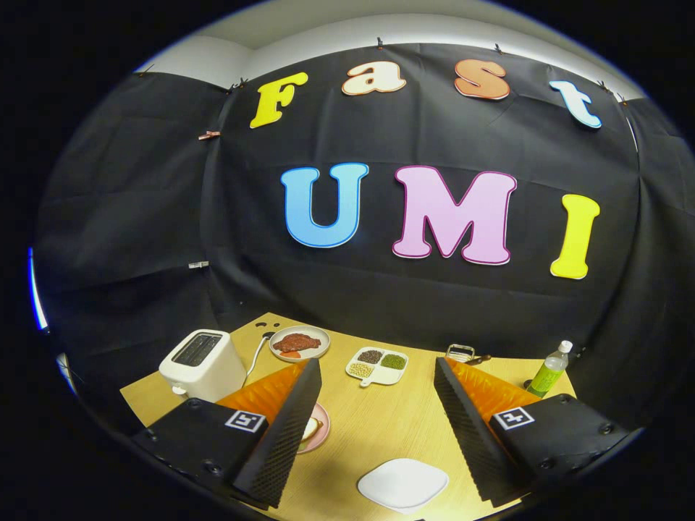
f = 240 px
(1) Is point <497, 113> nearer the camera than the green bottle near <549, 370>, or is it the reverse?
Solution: the green bottle near <549, 370>
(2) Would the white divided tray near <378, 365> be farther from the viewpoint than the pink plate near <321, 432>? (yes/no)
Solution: yes
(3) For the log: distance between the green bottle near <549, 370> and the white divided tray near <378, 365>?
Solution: 44.5 centimeters
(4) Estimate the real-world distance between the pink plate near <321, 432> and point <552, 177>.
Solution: 92.8 centimeters
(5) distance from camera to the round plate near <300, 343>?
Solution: 71.1 centimeters
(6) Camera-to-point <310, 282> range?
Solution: 87.1 centimeters
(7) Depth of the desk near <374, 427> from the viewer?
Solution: 38.1 centimeters
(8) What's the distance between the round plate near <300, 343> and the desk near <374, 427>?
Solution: 39.9 centimeters
